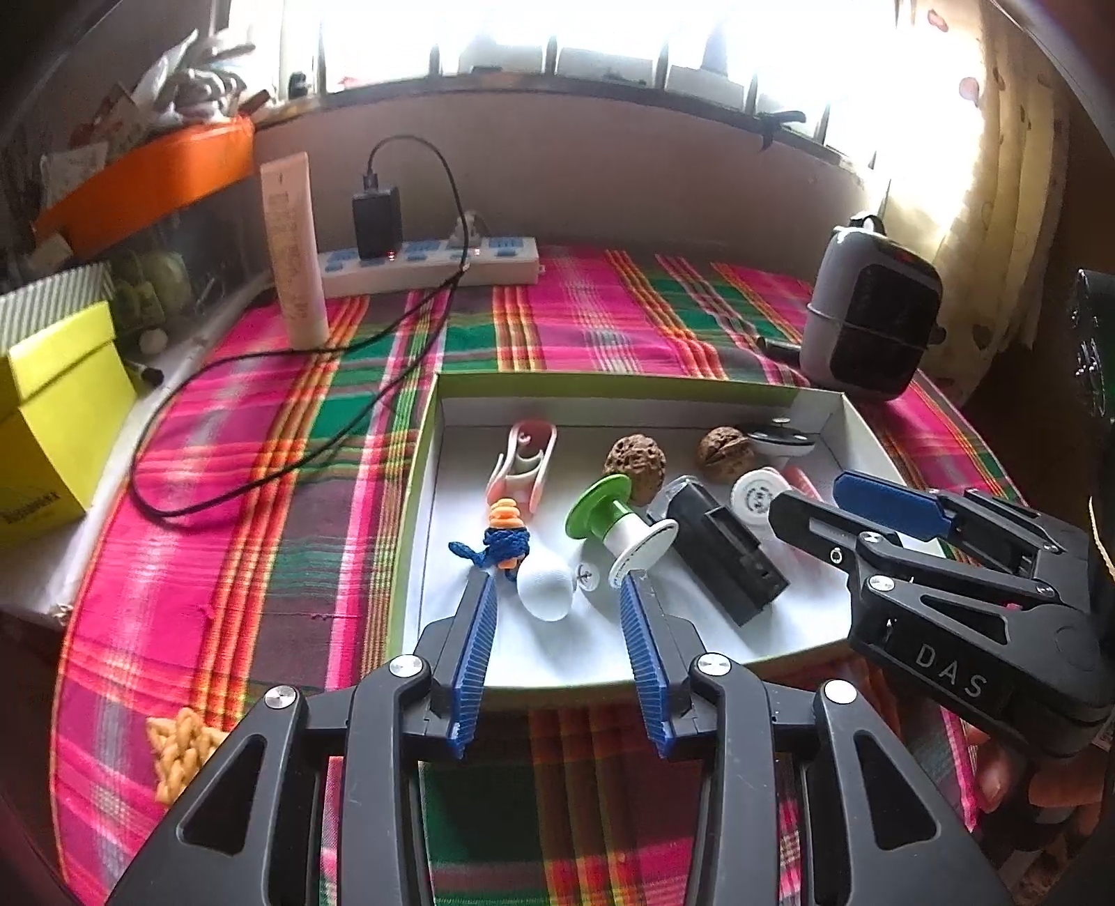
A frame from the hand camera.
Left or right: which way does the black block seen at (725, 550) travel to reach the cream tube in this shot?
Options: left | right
left
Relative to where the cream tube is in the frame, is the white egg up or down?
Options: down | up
down
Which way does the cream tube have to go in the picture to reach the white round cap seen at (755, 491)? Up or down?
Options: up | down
down
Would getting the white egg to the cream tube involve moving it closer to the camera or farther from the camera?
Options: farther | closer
farther
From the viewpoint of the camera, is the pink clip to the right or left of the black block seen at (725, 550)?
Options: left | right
left
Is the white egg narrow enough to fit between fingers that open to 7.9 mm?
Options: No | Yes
No
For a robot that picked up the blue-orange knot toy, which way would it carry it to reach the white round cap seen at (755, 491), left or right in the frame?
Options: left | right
right
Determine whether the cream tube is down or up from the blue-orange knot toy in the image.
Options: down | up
up
